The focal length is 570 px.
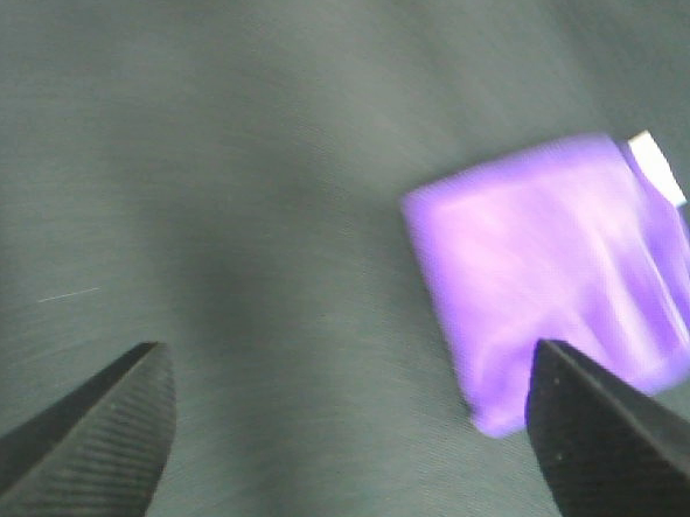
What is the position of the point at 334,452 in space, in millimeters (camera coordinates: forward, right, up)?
(355, -6, -117)

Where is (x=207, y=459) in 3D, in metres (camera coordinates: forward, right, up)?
(0.346, -0.080, -0.117)

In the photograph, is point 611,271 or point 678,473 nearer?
point 678,473

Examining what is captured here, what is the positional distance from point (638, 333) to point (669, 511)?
33.8cm

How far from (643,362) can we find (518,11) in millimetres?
251

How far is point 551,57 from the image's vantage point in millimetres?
396

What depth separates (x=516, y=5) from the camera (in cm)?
39.7

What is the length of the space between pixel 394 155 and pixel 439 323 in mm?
113

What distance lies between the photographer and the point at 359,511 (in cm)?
35.3

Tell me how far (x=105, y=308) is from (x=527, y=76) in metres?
0.312

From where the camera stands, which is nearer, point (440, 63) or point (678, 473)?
point (678, 473)

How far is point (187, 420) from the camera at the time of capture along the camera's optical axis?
1.138 feet

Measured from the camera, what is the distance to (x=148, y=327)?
0.349m

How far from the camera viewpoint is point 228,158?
0.364 meters

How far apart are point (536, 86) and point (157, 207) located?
0.265 meters

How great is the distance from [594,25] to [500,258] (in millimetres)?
186

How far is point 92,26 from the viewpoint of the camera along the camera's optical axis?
36.1cm

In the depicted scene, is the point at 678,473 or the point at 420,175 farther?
the point at 420,175

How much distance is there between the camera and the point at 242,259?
1.177ft

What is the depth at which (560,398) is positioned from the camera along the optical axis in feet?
0.349

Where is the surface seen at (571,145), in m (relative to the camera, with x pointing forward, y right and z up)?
(0.390, 0.154, 0.077)
